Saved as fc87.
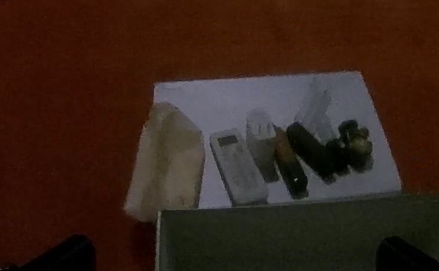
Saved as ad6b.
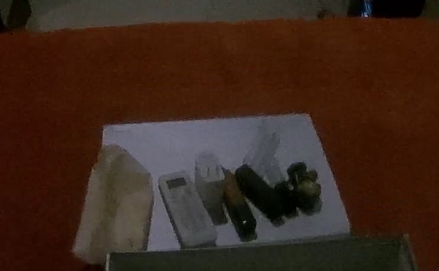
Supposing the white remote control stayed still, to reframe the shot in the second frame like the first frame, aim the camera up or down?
down
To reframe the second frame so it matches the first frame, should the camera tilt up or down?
down
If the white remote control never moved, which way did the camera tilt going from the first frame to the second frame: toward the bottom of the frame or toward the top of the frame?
toward the top of the frame
